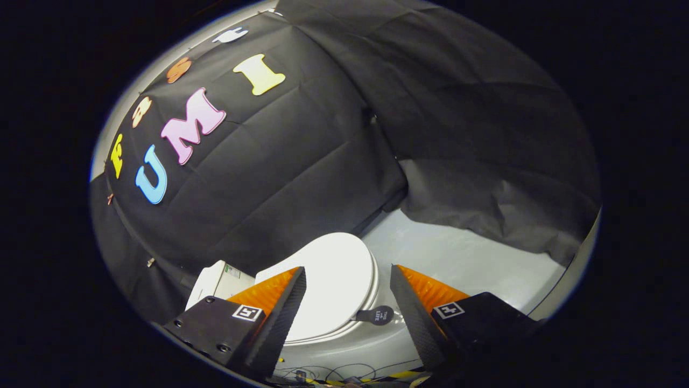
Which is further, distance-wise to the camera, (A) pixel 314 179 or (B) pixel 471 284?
(A) pixel 314 179

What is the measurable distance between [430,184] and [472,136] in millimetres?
411

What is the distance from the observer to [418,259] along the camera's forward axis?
0.678m

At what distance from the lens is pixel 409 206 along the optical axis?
3.342 feet

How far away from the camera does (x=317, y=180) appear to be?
892 mm

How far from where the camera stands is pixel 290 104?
66.8 centimetres

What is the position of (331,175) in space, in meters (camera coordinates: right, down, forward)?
(-0.093, -0.134, 0.910)

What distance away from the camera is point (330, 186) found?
93.5cm

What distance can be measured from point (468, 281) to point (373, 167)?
2.714ft

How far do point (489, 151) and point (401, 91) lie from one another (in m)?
0.402

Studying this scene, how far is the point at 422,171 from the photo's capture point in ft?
2.689

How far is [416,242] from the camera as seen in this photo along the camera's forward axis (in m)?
0.756

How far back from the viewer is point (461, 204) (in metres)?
0.692

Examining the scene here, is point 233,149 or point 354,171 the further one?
point 354,171

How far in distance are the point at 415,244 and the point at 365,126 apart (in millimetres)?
735

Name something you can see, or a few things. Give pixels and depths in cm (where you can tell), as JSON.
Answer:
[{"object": "cloth wall", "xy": [280, 178], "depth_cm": 81.8}, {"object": "pale floor", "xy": [463, 259], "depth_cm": 54.8}, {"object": "toilet", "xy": [350, 345]}, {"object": "lid", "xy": [336, 279]}]

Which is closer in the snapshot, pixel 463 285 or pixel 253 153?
pixel 463 285

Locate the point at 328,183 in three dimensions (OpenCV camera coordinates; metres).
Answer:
(-0.112, -0.086, 0.924)
